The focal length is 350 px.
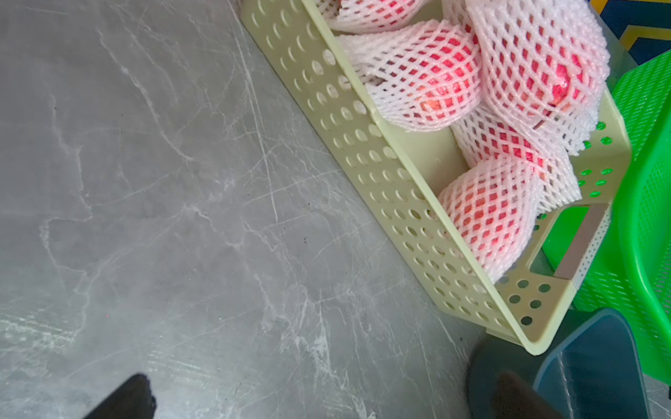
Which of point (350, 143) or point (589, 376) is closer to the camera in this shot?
point (350, 143)

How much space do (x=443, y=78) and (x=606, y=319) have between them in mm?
261

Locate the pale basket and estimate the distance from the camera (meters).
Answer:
(355, 145), 0.222 meters

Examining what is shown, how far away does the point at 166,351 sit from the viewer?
7.99 inches

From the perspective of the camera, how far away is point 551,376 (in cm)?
37.6

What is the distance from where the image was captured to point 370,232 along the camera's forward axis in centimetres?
27.3

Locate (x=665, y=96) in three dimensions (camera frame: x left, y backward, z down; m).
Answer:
(-0.331, -0.359, -0.107)

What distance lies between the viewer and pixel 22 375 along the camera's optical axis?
17.1 centimetres

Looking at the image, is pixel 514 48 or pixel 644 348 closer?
pixel 514 48

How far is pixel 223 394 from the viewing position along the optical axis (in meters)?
0.22

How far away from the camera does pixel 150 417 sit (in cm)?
9.5

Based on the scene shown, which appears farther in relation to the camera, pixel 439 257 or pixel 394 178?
pixel 439 257

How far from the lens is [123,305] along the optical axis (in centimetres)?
19.3

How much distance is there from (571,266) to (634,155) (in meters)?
0.14

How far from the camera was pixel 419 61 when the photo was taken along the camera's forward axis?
0.22 metres

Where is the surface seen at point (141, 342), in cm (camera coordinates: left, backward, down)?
(10.9, -19.7, 7.0)

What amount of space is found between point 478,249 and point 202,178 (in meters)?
0.18

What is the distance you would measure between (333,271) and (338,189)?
5.6 cm
